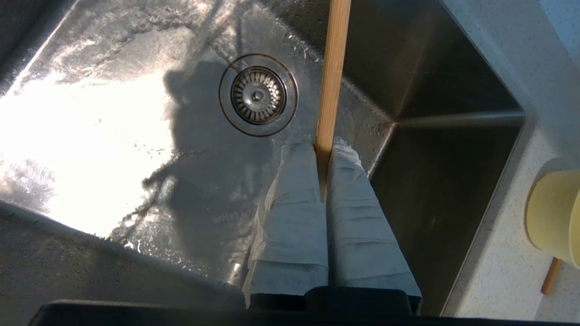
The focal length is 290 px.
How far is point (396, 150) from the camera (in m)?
0.49
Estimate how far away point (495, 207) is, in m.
0.34
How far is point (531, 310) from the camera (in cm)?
37.8
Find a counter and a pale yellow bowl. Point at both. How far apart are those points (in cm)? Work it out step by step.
Counter: at (502, 266), depth: about 33.9 cm
Pale yellow bowl: at (554, 213), depth: about 31.8 cm
Difference across the image: about 7.9 cm
Depth difference = 33.9 - 31.8 = 2.1 cm
Distance = sqrt(difference across the image^2 + depth difference^2) = sqrt(7.9^2 + 2.1^2) = 8.2 cm
